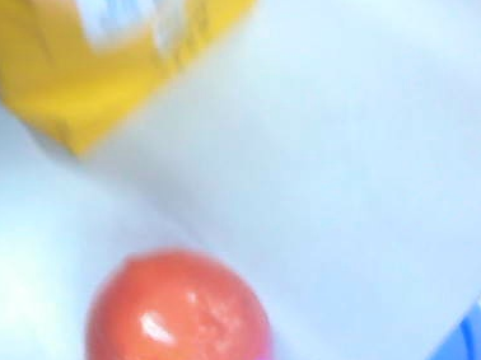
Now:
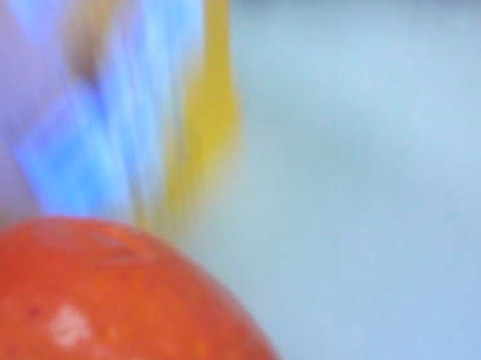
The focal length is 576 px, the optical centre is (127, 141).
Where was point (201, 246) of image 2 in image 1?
[187, 96]
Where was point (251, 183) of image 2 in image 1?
[254, 37]
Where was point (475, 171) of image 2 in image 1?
out of view
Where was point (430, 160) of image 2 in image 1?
[457, 42]
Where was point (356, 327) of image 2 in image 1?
[348, 204]
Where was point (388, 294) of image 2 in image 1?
[389, 174]
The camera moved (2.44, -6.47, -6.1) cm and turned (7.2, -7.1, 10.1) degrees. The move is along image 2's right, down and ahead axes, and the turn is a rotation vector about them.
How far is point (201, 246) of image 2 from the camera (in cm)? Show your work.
Same point in image 1: (187, 96)
Lens distortion: small
Without the rotation = (187, 96) rotated by (-7.2, 7.1, -10.1) degrees = (257, 152)
Shift in y = 152 - 246 = -94 px
Pixels from centre = 152 - 141 = 11 px
Depth = (focal length * move down - pixels from centre * move ahead) / shift = (576 * (-6.47) - 11 * (-6.1)) / (-94) = (-3726.72 - (-67.1)) / (-94) = -3659.62 / (-94) = 38.9 cm
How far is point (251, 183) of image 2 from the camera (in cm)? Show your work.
Same point in image 1: (254, 37)
Lens distortion: small
Without the rotation = (254, 37) rotated by (-7.2, 7.1, -10.1) degrees = (314, 81)
Shift in y = 81 - 183 = -102 px
Pixels from centre = 81 - 141 = -60 px
Depth = (focal length * move down - pixels from centre * move ahead) / shift = (576 * (-6.47) - (-60) * (-6.1)) / (-102) = (-3726.72 - 366) / (-102) = -4092.72 / (-102) = 40.1 cm
